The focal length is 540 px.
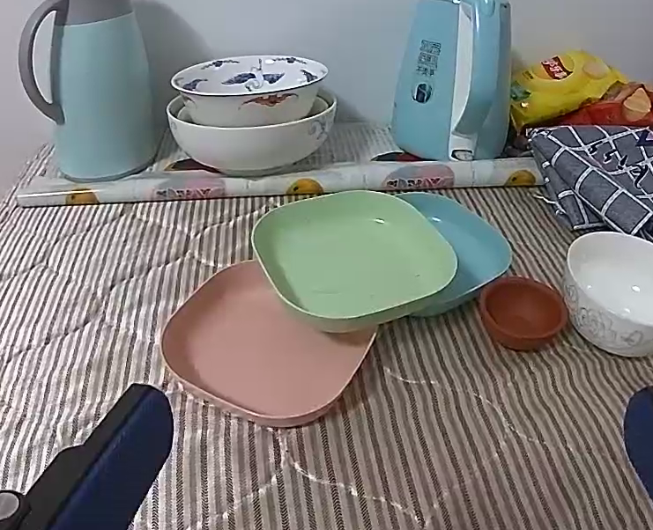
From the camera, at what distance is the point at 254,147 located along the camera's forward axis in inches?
21.31

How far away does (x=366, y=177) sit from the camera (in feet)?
1.887

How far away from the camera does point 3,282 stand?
45.8 centimetres

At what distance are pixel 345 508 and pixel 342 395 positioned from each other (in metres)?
0.089

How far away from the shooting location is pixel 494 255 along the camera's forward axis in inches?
18.51

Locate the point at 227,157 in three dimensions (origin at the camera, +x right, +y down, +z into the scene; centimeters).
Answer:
(-10.4, -11.0, 55.1)

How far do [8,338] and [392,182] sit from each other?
16.34 inches

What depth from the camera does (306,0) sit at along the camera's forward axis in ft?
2.096

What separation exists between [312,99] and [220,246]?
0.649 ft

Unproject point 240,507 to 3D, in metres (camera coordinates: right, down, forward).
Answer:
(-0.056, 0.147, 0.305)

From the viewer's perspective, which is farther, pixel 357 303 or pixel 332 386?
pixel 357 303

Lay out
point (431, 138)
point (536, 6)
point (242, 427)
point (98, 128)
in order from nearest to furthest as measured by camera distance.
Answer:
point (242, 427) → point (98, 128) → point (431, 138) → point (536, 6)

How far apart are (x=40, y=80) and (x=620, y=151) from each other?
0.736 m

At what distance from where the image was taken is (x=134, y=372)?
1.269ft

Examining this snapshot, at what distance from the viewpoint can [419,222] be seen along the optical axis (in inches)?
17.34

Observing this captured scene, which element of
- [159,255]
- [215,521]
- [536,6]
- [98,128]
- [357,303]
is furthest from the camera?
[536,6]

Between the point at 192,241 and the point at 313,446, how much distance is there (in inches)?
9.99

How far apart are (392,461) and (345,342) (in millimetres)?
97

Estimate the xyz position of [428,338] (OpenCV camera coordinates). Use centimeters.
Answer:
(8.0, 5.9, 42.1)

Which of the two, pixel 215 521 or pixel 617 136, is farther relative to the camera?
pixel 617 136

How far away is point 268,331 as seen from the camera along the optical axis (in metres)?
0.414

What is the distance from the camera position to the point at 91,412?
354 millimetres

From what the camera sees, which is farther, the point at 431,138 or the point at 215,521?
the point at 431,138
